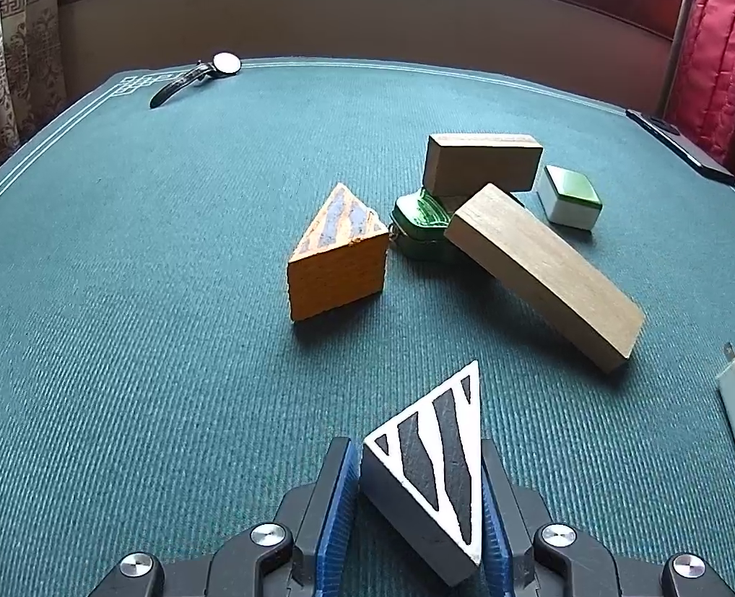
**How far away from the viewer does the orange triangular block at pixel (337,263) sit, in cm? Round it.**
16 cm

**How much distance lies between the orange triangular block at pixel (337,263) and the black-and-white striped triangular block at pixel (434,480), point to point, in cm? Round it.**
9 cm

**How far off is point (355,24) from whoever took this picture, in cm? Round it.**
59 cm

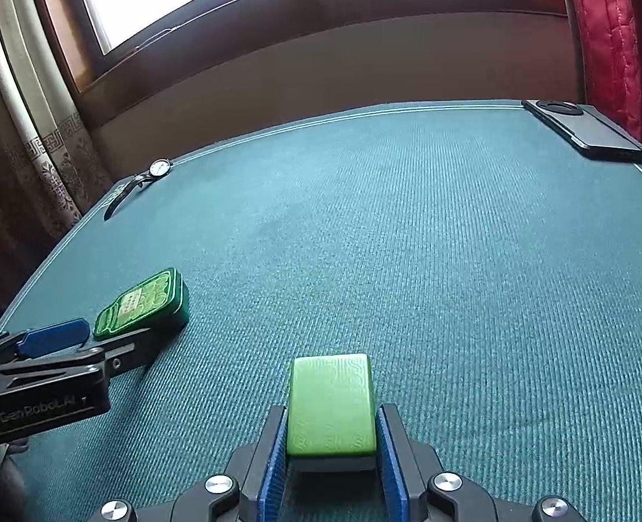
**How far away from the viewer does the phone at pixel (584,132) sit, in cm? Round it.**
26 cm

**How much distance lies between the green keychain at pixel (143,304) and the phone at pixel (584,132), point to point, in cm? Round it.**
39 cm

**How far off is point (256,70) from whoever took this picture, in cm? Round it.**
59 cm

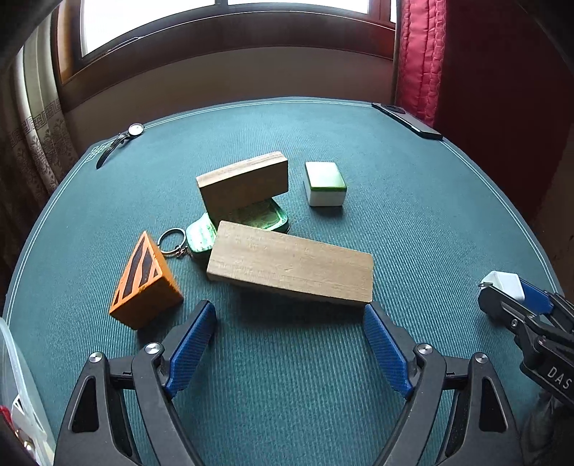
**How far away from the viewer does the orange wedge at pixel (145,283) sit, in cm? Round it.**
10 cm

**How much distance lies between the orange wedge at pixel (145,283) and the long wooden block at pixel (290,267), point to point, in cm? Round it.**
8 cm

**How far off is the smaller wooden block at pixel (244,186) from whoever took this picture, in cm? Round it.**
13 cm

